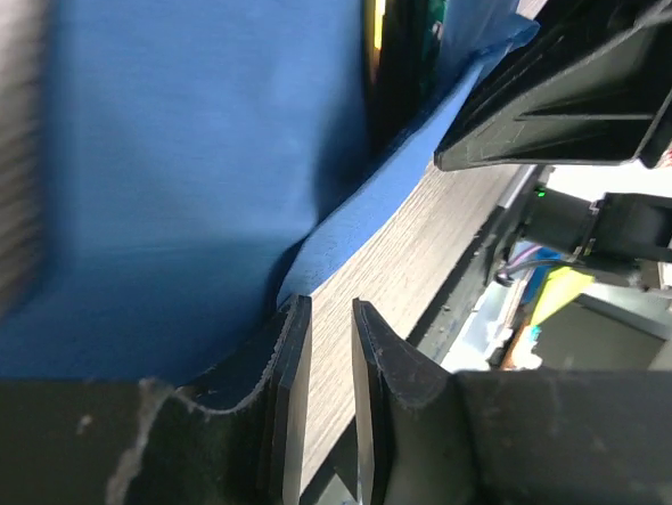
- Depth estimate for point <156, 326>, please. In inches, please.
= 4.0
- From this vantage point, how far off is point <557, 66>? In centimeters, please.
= 15.5
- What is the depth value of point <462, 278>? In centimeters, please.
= 38.9
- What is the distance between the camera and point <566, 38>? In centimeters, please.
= 15.4
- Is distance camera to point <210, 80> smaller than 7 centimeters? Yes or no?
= No
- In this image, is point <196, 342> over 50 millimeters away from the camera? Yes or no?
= Yes
